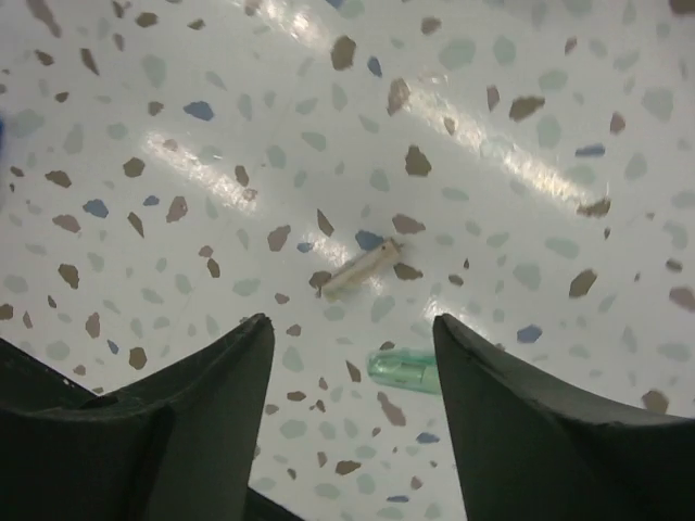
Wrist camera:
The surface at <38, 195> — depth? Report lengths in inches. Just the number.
11.7
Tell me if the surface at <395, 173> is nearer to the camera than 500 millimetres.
Yes.
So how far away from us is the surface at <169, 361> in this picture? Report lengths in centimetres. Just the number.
31.7
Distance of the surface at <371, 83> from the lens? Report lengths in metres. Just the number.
0.253
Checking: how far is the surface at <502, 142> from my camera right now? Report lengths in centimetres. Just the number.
25.2
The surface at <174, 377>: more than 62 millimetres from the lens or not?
Yes.
